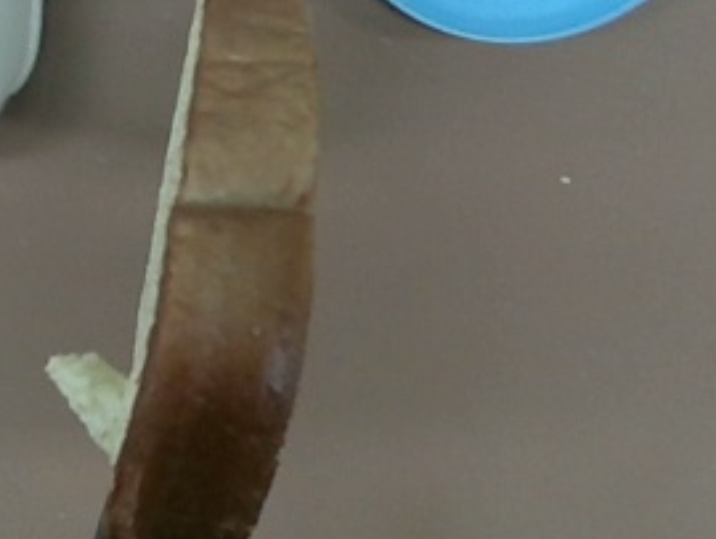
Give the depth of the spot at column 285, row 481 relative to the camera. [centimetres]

65.6 centimetres

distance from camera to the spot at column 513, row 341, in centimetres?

62.2 centimetres

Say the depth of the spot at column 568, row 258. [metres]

0.598 metres

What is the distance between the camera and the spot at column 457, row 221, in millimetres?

578 millimetres

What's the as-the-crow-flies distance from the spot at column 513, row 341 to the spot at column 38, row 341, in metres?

0.277 metres

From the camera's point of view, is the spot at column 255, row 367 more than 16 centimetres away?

no

